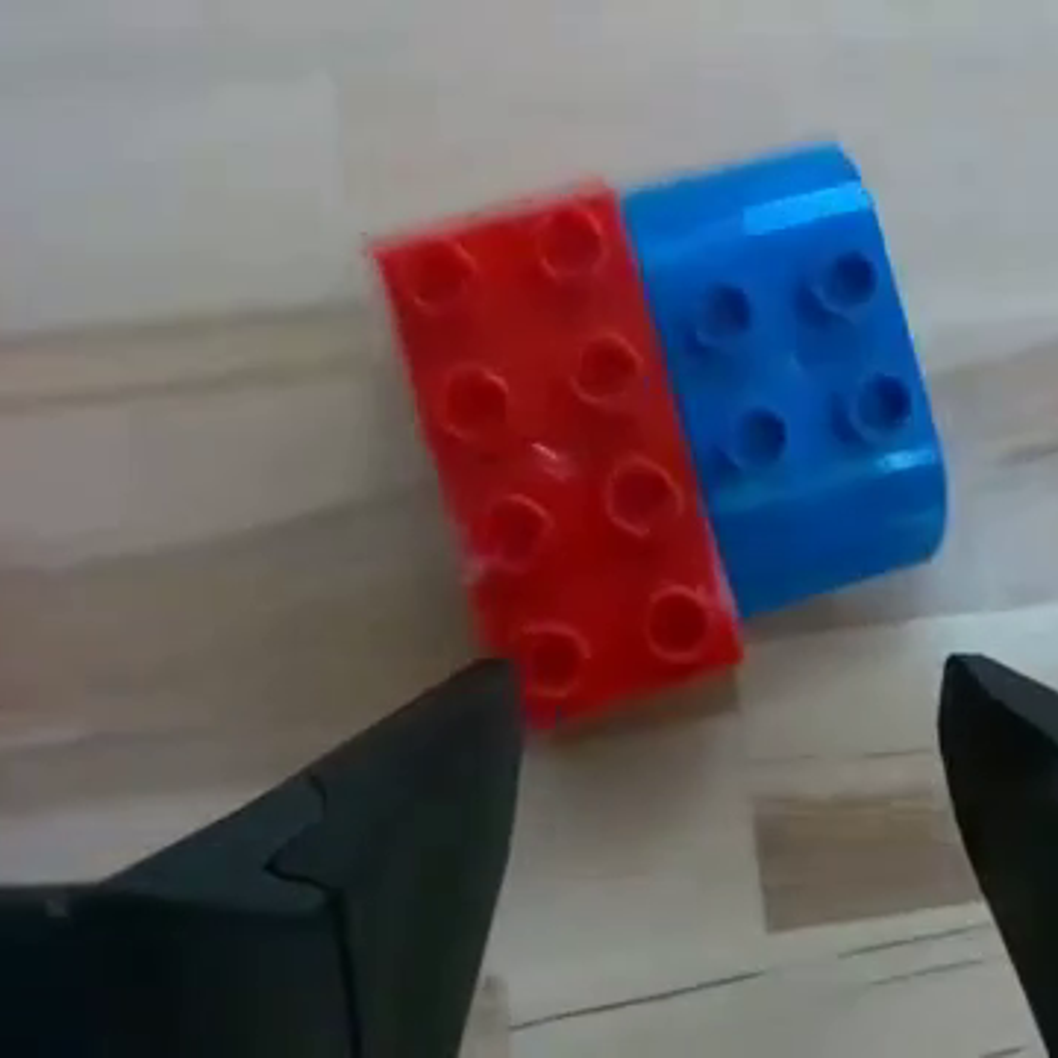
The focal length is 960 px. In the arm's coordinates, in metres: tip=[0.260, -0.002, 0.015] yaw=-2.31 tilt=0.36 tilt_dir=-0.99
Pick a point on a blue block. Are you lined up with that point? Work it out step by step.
Blue block: at (783, 371)
Where the gripper would land: (704, 663)
Offset right in the picture ≈ 0.006 m
Offset up in the picture ≈ 0.039 m
Picture right, in the arm's axes = (cos(yaw), sin(yaw)) = (cos(-2.31), sin(-2.31)) = (-0.674, -0.739)
Picture up, in the arm's axes = (-sin(yaw), cos(yaw)) = (0.739, -0.674)
Move = offset right × picture right + offset up × picture up = 0.006 × (-0.674, -0.739) + 0.039 × (0.739, -0.674) = (0.025, -0.031) m
Goal = tip + move = (0.260, -0.002) + (0.025, -0.031) = (0.285, -0.033) m
Length of the move = √(0.025² + (-0.031)²) = 0.040 m
Lined up (within 0.02 m)? 0.040 ≥ 0.02, so no
